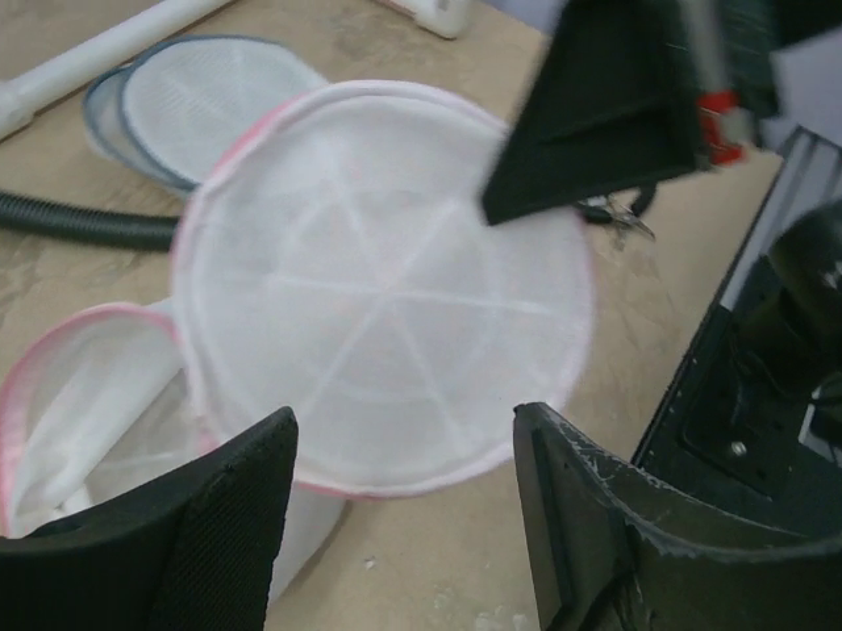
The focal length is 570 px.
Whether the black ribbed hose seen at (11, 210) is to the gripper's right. no
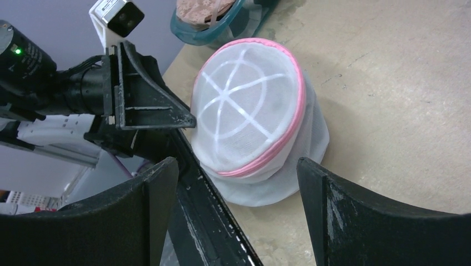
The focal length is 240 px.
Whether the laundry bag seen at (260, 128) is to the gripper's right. yes
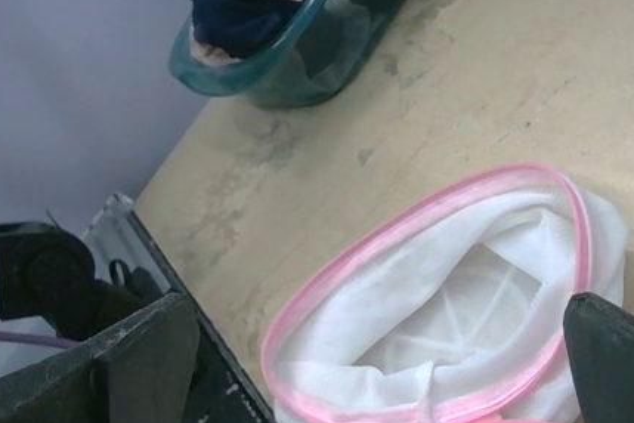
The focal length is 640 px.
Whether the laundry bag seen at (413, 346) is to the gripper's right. yes
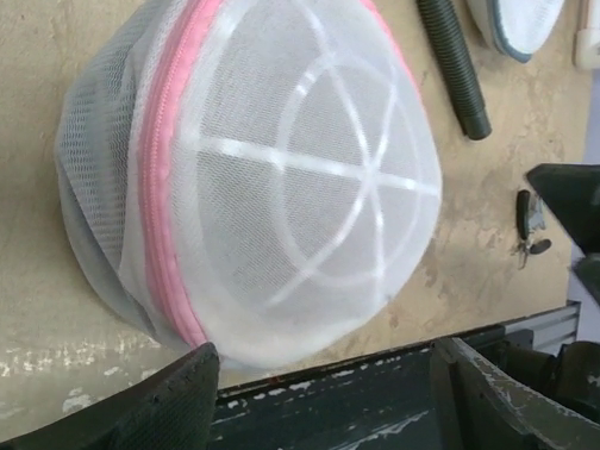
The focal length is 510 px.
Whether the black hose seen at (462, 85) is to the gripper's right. yes
